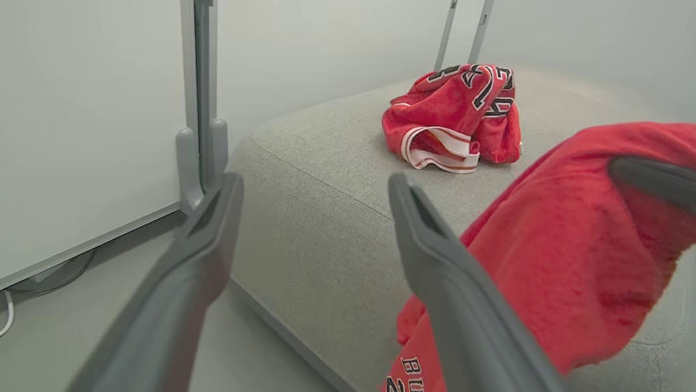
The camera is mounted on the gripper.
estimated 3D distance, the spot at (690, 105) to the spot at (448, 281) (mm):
1362
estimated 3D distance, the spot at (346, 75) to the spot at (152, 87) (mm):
564
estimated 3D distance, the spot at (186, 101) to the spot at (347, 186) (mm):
440
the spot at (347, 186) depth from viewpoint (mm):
428
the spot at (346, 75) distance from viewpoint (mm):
1059
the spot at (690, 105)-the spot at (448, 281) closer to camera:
spot at (448, 281)
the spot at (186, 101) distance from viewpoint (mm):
698
